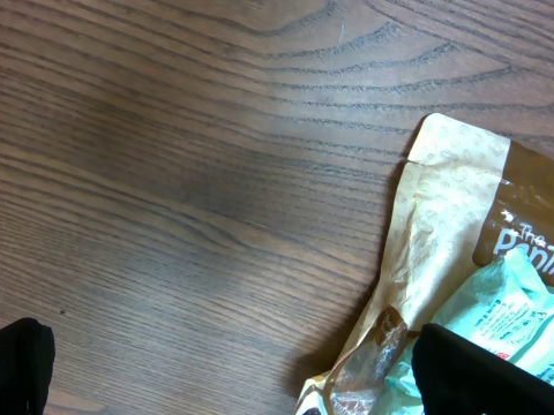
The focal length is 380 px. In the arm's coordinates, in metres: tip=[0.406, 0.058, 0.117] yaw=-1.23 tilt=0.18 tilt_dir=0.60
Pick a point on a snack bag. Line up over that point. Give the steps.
Snack bag: pixel (488, 201)
Where the gripper would land: (236, 208)
Error right in the image: about 0.129 m
Error up in the image: about 0.011 m
Image right, in the arm's axes = (cos(yaw), sin(yaw)) = (cos(-1.23), sin(-1.23)) = (0.334, -0.942)
Image up, in the arm's axes = (-sin(yaw), cos(yaw)) = (0.942, 0.334)
Move = error right * image right + error up * image up = 0.129 * (0.334, -0.942) + 0.011 * (0.942, 0.334) = (0.053, -0.118) m
Goal = tip + move = (0.406, 0.058) + (0.053, -0.118) = (0.459, -0.060) m
Length of the move = sqrt(0.053^2 + (-0.118)^2) = 0.129 m
Lined up before the move (within 0.02 m)? 0.129 >= 0.02, so no
